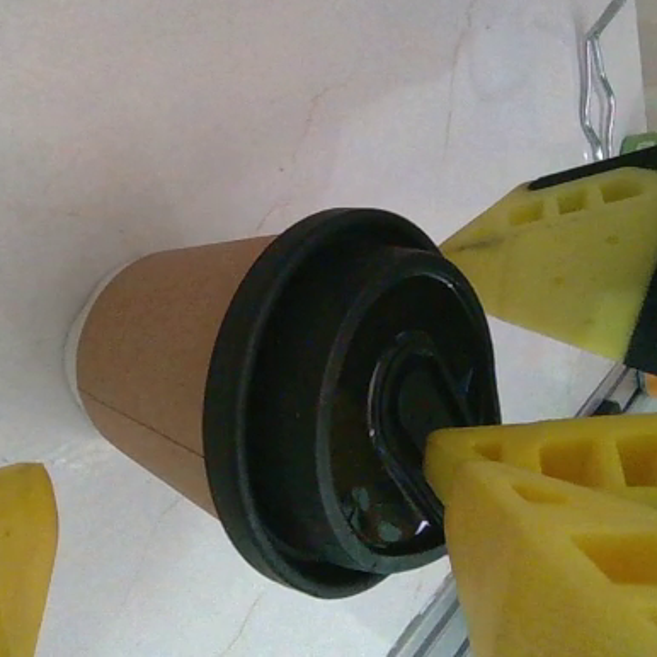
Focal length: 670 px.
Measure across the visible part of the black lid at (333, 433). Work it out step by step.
Actual size ≈ 8.2 cm
Edges: (274, 577), (418, 230)
Apparent size = sqrt((418 - 274)^2 + (577 - 230)^2) = 376 px
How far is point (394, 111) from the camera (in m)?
0.32
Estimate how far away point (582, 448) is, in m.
0.12
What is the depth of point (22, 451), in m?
0.19
